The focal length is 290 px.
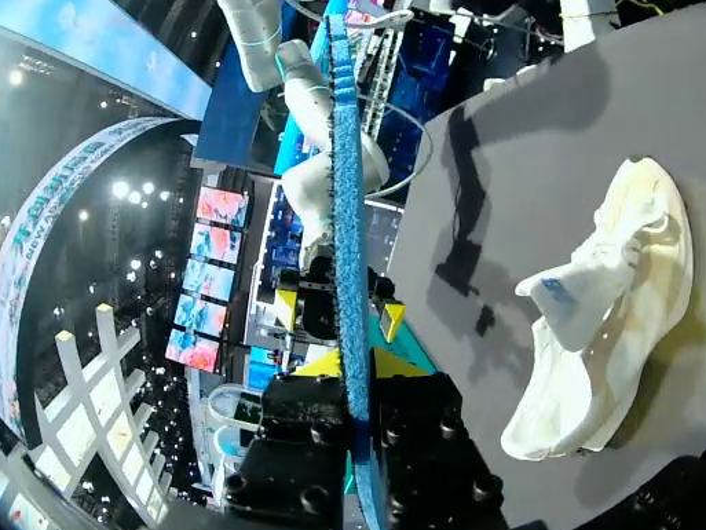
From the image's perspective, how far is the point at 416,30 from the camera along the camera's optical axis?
187.6 cm

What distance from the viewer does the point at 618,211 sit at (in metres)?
0.16

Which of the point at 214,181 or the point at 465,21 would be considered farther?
the point at 214,181

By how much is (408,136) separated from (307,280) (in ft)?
7.43

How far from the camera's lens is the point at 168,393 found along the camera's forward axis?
20.392ft

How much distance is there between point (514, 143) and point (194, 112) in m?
6.22

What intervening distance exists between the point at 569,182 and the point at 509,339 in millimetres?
234

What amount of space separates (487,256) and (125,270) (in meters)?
6.81

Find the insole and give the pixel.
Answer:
(346, 242)

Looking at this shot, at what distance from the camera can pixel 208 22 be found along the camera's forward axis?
3762 mm

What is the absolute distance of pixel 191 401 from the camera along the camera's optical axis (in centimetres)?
624.9

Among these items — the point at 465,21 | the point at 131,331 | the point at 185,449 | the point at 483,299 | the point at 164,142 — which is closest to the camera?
the point at 483,299

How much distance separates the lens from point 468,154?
0.58 metres

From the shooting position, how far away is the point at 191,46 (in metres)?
3.81

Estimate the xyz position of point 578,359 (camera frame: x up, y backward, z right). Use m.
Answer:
(-0.077, -0.163, 0.168)

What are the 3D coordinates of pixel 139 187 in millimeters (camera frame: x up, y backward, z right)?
(1422, -4564, -4340)

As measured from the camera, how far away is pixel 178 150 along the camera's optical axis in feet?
17.13

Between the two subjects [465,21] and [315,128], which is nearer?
[315,128]

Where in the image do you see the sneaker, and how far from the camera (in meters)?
[603, 311], 0.139 meters
